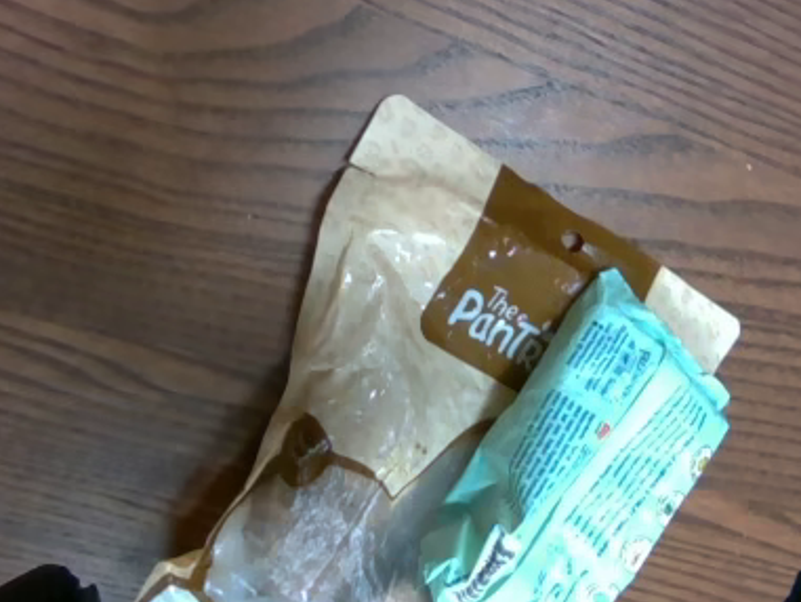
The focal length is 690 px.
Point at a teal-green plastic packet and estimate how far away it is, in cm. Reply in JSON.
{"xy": [596, 449], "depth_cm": 21.4}
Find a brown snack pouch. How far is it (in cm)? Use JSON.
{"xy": [457, 257], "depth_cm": 21.4}
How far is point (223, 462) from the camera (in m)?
0.237
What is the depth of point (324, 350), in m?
0.209
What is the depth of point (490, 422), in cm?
22.5
